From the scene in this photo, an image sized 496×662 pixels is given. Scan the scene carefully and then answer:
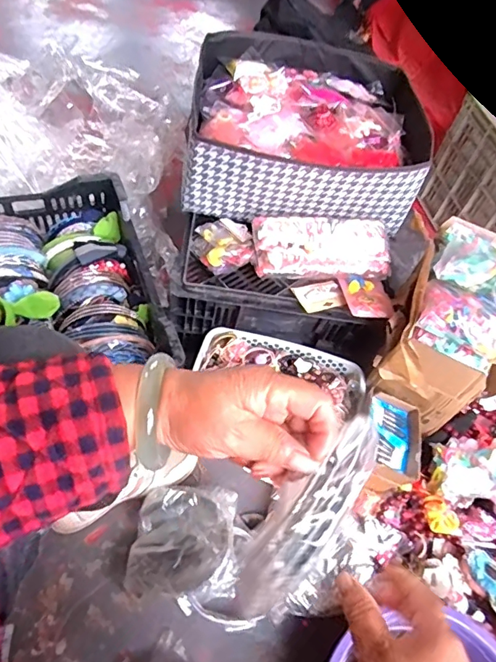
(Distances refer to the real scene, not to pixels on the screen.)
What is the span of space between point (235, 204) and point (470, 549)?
70.1 cm

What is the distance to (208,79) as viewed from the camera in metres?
0.899

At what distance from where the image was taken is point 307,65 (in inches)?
38.36

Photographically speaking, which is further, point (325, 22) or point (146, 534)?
point (325, 22)

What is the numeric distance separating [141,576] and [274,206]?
62.1 cm

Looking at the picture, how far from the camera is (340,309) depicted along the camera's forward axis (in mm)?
827

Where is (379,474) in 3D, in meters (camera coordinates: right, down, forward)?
(0.213, 0.233, 0.786)

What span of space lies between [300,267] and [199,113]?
0.324 meters

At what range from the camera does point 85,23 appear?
5.070ft

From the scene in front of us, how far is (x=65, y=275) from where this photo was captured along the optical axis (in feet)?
2.542

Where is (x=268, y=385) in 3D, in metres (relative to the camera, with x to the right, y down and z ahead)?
(0.013, 0.033, 0.294)

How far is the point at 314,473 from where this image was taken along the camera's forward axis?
0.967ft

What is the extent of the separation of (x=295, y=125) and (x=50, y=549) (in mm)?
774

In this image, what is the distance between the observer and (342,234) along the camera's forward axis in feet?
2.679

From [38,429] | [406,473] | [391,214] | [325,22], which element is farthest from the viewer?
[325,22]

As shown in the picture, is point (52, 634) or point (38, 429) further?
point (52, 634)

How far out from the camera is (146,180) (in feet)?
3.061

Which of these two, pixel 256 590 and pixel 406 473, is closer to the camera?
pixel 256 590

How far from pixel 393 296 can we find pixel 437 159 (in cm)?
58.1

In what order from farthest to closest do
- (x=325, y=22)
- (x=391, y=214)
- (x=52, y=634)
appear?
(x=325, y=22)
(x=391, y=214)
(x=52, y=634)

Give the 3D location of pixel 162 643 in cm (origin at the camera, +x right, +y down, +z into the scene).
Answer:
(-12.0, 43.8, 67.7)

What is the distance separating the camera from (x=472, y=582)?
0.744 metres

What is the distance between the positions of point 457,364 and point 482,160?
613 millimetres
